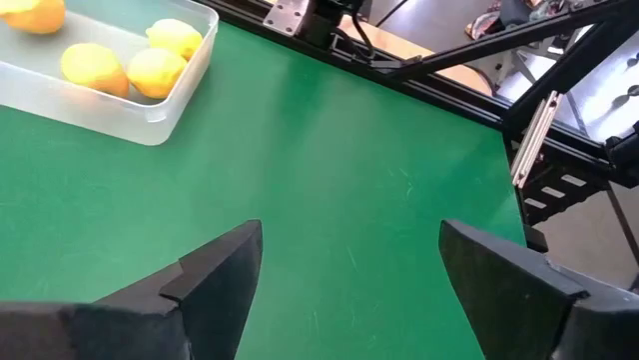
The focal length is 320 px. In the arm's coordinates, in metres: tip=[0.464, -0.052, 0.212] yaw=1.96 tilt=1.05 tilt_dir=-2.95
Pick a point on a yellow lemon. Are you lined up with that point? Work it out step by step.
Yellow lemon: pixel (90, 64)
Where the gripper would land if it went straight down: (254, 356)
Error right in the picture ≈ -0.200 m
Error up in the picture ≈ 0.233 m
Picture right, in the arm's axes = (cos(yaw), sin(yaw)) = (cos(1.96), sin(1.96)) = (-0.379, 0.925)
Picture up, in the arm's axes = (-sin(yaw), cos(yaw)) = (-0.925, -0.379)
Move = error right * picture right + error up * picture up = -0.200 * (-0.379, 0.925) + 0.233 * (-0.925, -0.379) = (-0.140, -0.273) m
New position = tip + move = (0.464, -0.052) + (-0.140, -0.273) = (0.324, -0.325) m
Length of the move = sqrt((-0.140)^2 + (-0.273)^2) = 0.307 m
Lined up (within 0.02 m)? 0.307 >= 0.02, so no
